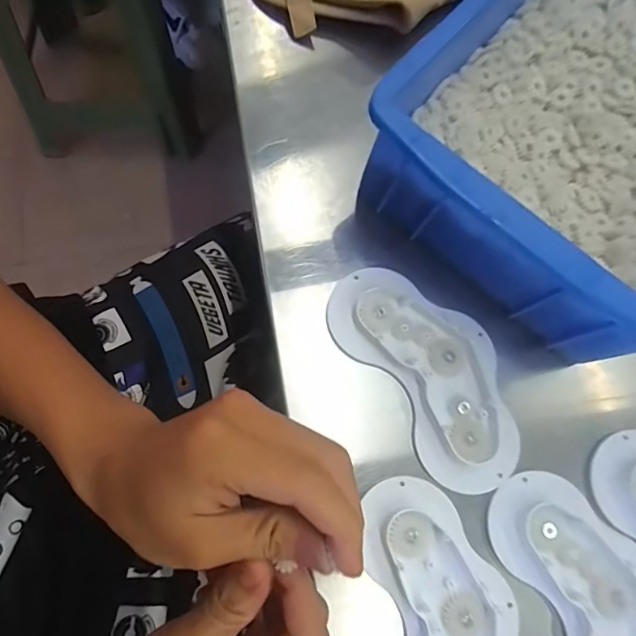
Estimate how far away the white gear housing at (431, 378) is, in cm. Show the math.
Edge pixels: (362, 268), (509, 476)
True size ~ 15.8 cm
Size in the image = sqrt((509 - 362)**2 + (476 - 268)**2) = 255 px
Focal length ~ 470 px
Depth = focal length * true size / size in the image = 470 * 15.8 / 255 = 29.1 cm
